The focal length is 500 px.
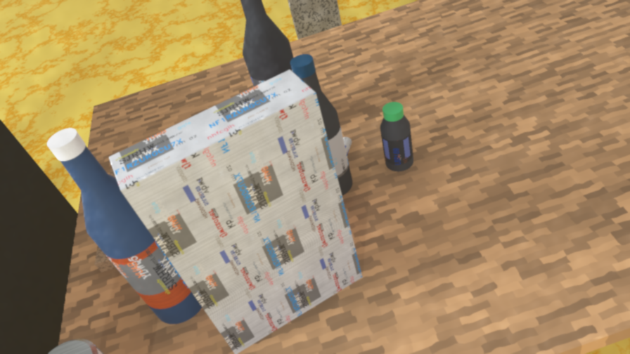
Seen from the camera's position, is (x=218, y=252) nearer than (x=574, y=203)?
Yes

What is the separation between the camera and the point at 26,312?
38.32 inches

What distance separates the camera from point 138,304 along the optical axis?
0.705m

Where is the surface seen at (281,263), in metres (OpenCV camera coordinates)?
(-0.038, 0.099, 0.563)

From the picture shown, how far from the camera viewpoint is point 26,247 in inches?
41.20

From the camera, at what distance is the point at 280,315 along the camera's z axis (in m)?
0.617

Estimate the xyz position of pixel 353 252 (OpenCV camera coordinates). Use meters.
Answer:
(0.048, 0.094, 0.617)

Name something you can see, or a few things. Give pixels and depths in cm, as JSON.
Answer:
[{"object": "bottle", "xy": [124, 233], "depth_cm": 54.2}, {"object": "box", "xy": [247, 207], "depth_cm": 49.0}]

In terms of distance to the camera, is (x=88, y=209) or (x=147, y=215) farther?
(x=88, y=209)

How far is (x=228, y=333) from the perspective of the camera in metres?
0.586

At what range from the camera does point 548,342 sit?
1.799ft

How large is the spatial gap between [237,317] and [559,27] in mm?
828

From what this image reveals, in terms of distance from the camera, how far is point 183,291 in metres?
0.639

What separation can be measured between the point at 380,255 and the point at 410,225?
0.065 metres

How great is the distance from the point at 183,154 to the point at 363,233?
0.352 m

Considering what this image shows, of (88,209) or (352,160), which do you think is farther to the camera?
(352,160)

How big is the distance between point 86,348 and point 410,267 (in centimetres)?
39.7

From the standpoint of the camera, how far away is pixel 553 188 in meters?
0.696
